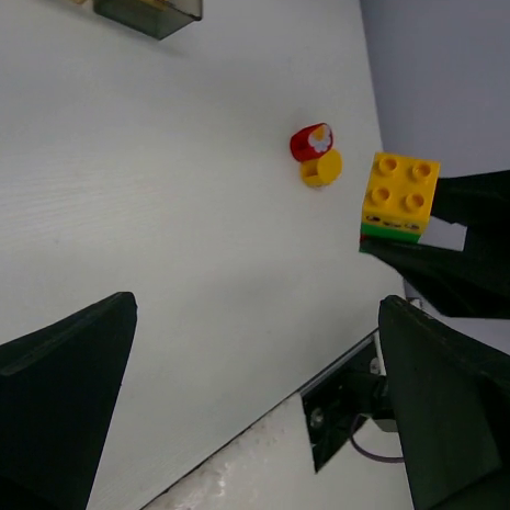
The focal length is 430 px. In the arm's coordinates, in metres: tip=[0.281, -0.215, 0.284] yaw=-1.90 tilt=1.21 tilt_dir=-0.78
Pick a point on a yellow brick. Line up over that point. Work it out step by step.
Yellow brick: at (401, 185)
Going straight down, the gripper lands at: (1, 301)
Offset right in the image ≈ 0.081 m
Offset up in the image ≈ 0.055 m
Image right, in the arm's axes = (cos(yaw), sin(yaw)) = (cos(-1.90), sin(-1.90)) = (-0.323, -0.946)
Image up, in the arm's axes = (-sin(yaw), cos(yaw)) = (0.946, -0.323)
Move = offset right · image right + offset up · image up = 0.081 · (-0.323, -0.946) + 0.055 · (0.946, -0.323) = (0.026, -0.094) m
New position = tip + move = (0.281, -0.215) + (0.026, -0.094) = (0.307, -0.309) m
Length of the move = √(0.026² + (-0.094)²) = 0.098 m
Lined up before the move (within 0.02 m)? 0.098 ≥ 0.02, so no
